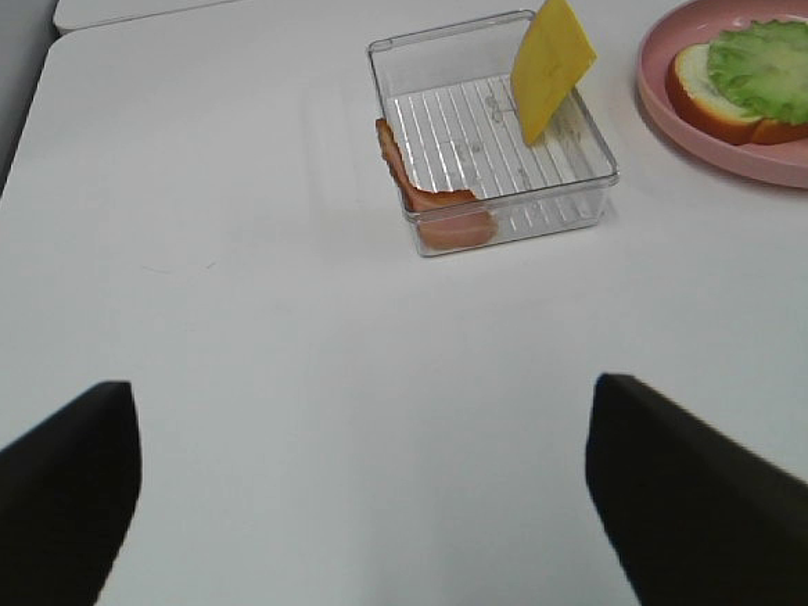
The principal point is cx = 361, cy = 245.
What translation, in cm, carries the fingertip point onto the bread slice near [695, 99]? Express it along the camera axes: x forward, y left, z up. (35.5, -23.0, 13.3)
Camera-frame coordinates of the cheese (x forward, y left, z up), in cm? (48.3, -13.5, 13.2)
